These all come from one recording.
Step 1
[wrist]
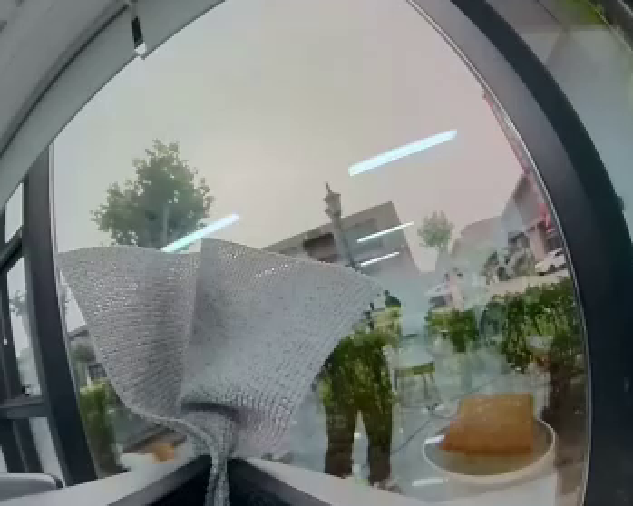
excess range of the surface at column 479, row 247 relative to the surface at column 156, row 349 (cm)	51.0
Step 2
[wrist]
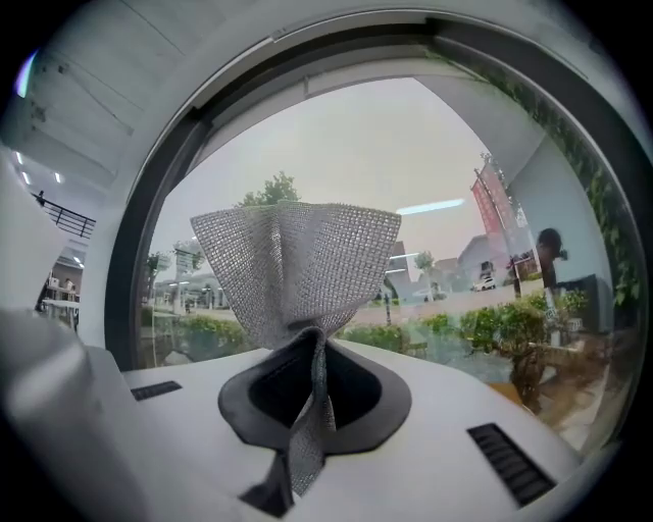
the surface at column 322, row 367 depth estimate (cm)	7.3
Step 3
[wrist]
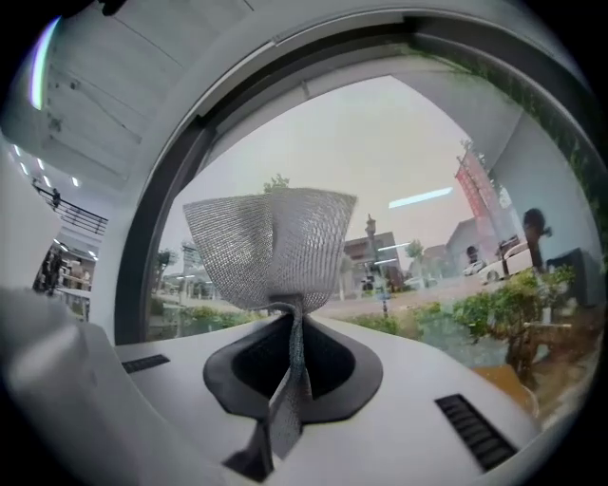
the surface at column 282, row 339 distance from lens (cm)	7.1
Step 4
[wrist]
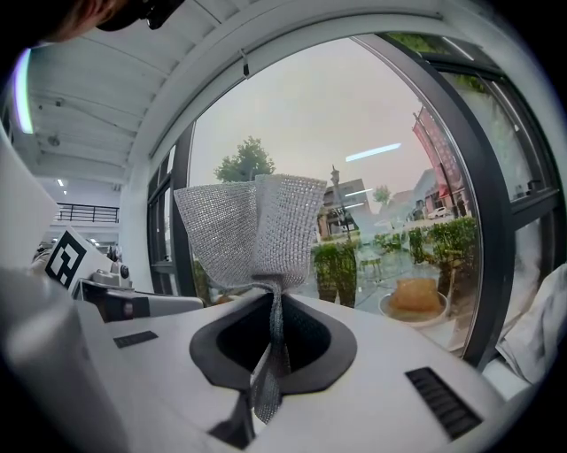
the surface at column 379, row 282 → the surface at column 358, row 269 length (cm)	9.9
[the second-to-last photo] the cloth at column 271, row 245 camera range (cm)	9.5
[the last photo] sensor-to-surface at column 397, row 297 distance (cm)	37.4
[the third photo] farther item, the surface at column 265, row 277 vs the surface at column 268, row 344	surface at column 265, row 277
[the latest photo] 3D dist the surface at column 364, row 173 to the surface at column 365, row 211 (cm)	15.2
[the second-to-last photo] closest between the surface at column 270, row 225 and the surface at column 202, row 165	surface at column 270, row 225
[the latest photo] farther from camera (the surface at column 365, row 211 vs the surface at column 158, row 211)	surface at column 158, row 211
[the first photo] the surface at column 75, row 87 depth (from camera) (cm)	74.9
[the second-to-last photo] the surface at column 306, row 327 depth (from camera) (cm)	7.6
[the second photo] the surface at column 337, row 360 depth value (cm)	7.0
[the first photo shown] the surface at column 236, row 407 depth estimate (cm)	9.1
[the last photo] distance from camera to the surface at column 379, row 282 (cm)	42.0
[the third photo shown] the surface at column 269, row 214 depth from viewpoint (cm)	9.5
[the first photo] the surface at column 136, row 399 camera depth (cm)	8.1
